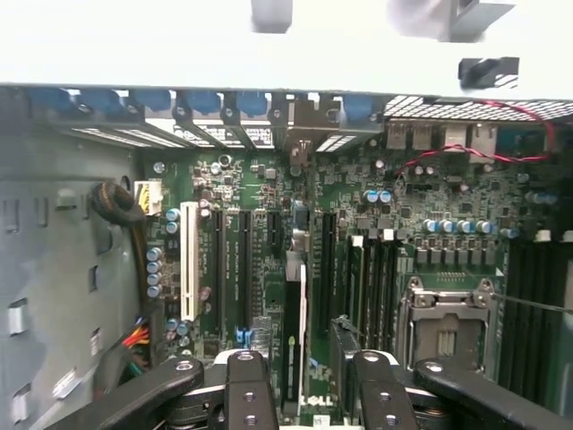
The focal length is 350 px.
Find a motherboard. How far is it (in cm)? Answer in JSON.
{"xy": [369, 239], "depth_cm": 24.7}
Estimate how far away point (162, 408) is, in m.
0.087
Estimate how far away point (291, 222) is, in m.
0.263
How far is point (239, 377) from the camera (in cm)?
9.3
